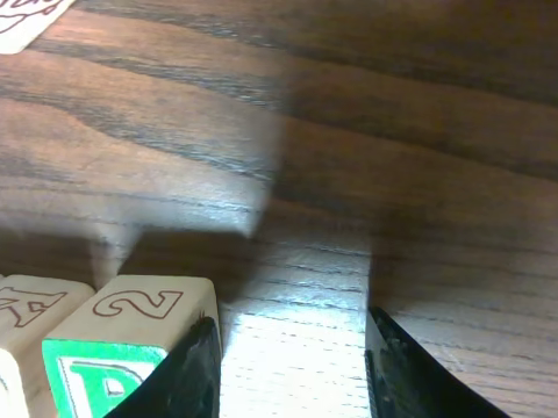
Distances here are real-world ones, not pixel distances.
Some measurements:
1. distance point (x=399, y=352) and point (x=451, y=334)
Estimated: 3.7 centimetres.
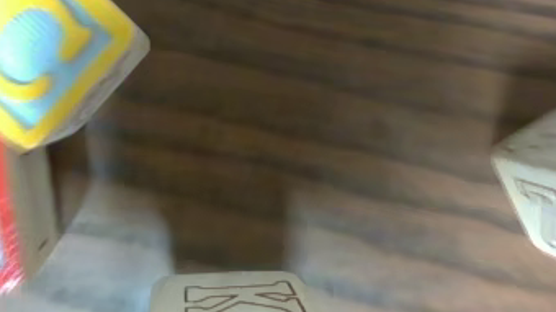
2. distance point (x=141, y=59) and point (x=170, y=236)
Estimated: 4.2 centimetres.
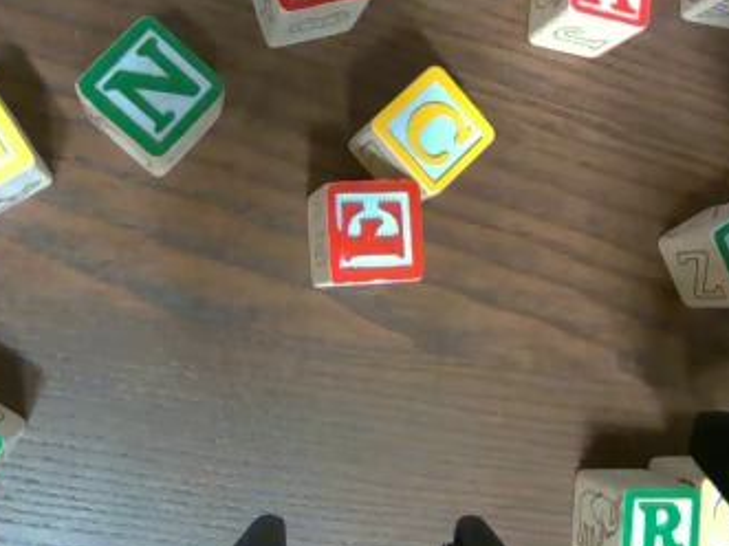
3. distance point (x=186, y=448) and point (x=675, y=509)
Estimated: 16.2 centimetres.
